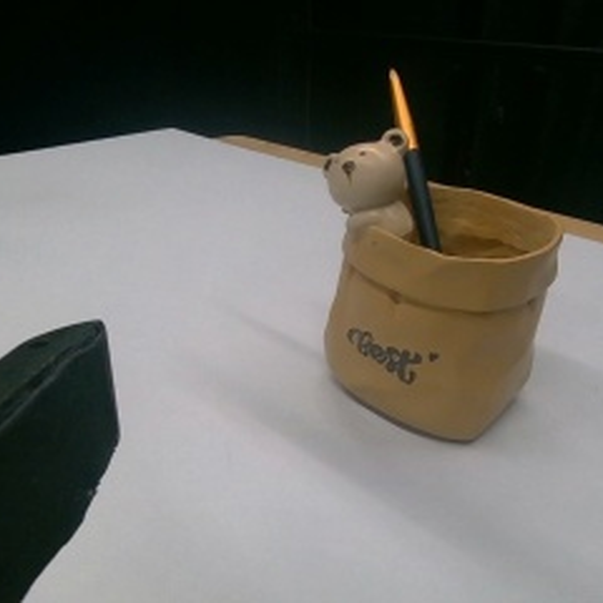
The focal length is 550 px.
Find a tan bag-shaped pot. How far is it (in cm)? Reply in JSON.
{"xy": [433, 320], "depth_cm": 18.3}
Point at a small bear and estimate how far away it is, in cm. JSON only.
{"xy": [363, 169], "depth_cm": 18.3}
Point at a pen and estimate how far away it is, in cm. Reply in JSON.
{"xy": [410, 177], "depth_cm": 19.7}
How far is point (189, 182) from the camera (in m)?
0.492
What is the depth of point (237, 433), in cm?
20.8
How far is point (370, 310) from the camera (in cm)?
19.7
